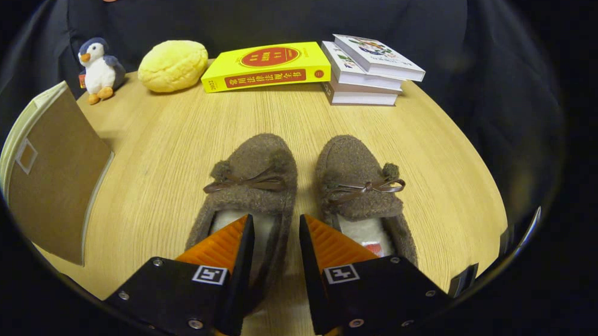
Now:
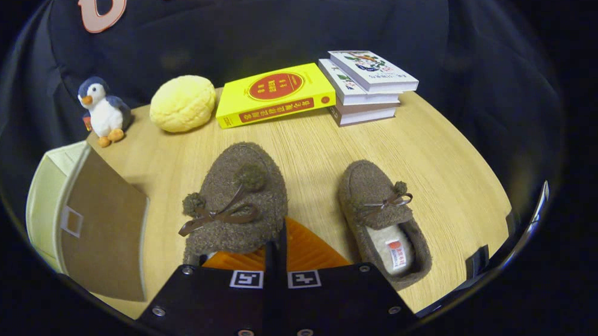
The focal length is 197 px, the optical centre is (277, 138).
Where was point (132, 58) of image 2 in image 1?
[138, 24]
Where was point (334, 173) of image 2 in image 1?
[315, 150]
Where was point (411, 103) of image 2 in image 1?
[414, 96]
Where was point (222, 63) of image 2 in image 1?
[222, 35]
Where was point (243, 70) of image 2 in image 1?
[241, 42]
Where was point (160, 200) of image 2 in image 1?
[123, 156]
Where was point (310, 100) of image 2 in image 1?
[302, 71]
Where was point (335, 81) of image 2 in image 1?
[333, 59]
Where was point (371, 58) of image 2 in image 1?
[377, 45]
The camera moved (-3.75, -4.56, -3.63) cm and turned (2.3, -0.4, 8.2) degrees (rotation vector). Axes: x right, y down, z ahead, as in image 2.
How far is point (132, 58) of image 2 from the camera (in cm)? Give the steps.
Match in image 1: (138, 24)
Lens distortion: too large to triangulate
Depth ≈ 51.7 cm
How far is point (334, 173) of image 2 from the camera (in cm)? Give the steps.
Match in image 1: (315, 150)
Lens distortion: too large to triangulate
Depth ≈ 31.3 cm
